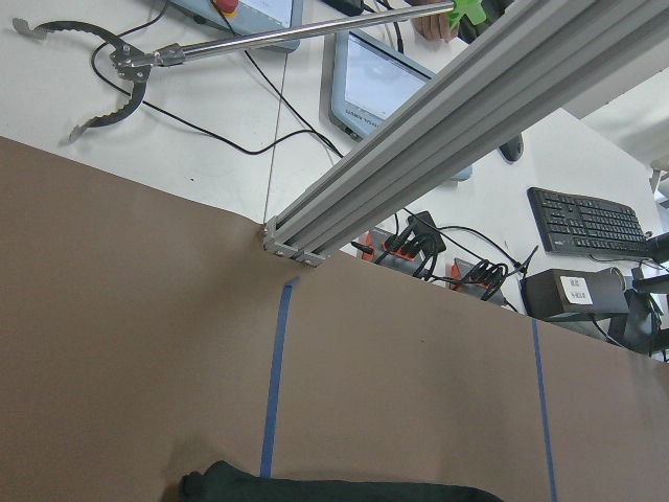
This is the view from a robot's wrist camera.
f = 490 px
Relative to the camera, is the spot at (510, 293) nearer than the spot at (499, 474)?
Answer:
nope
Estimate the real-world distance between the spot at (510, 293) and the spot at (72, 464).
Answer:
approximately 29.1 in
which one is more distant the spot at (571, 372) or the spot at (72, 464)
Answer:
the spot at (571, 372)
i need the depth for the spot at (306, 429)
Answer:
approximately 17.8 in
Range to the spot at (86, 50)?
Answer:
approximately 22.9 in
